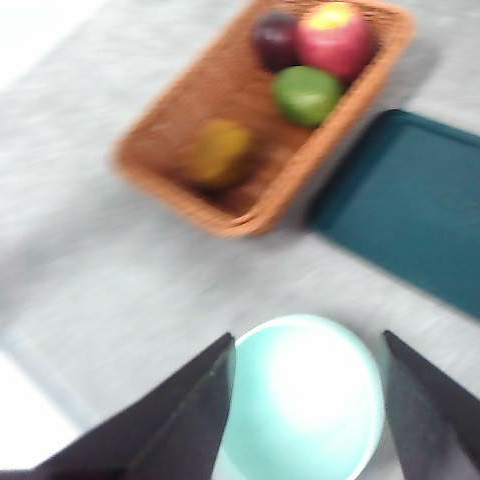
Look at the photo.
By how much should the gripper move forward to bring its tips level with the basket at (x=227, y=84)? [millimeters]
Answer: 421 millimeters.
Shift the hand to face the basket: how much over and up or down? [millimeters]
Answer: 85 millimeters left / 50 millimeters up.
